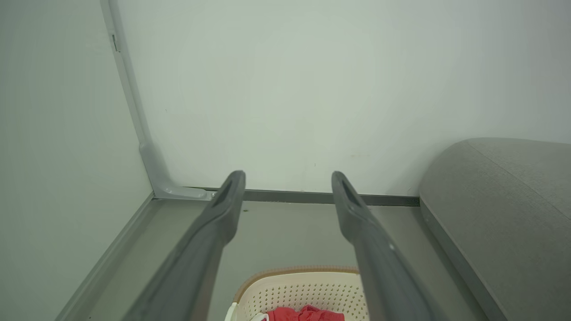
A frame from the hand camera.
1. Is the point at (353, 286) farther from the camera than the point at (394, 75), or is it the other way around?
The point at (394, 75)
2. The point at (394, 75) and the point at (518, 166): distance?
357 mm
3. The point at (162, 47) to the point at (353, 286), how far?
712 mm
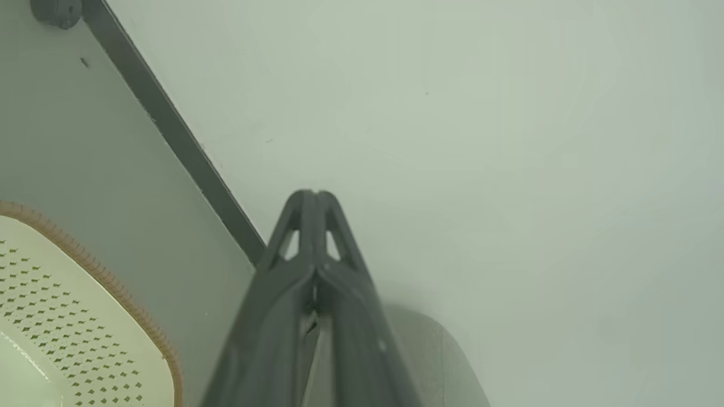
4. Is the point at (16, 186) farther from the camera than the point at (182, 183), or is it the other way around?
The point at (182, 183)
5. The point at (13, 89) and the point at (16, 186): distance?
127 mm
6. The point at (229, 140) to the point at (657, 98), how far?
594 mm
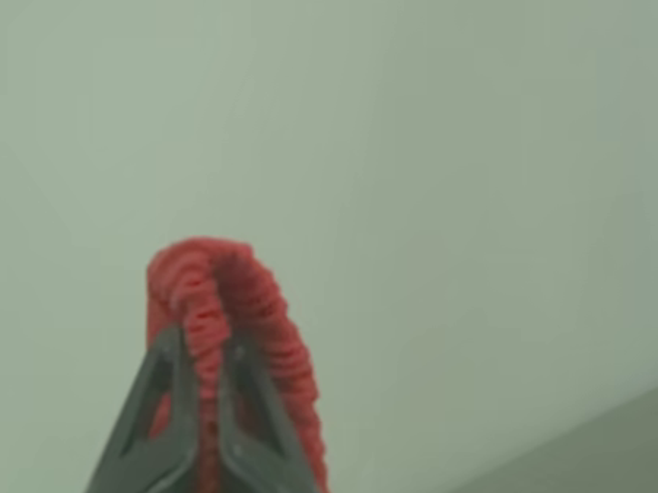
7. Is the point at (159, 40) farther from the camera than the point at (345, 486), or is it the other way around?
The point at (345, 486)
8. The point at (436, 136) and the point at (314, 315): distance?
245 mm
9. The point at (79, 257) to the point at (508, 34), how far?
571 mm
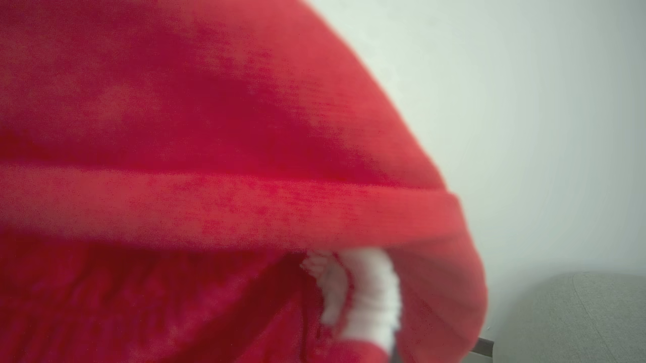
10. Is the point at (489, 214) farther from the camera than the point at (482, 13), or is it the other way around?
The point at (489, 214)
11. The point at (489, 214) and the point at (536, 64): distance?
241 mm
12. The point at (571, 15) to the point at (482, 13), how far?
107 mm
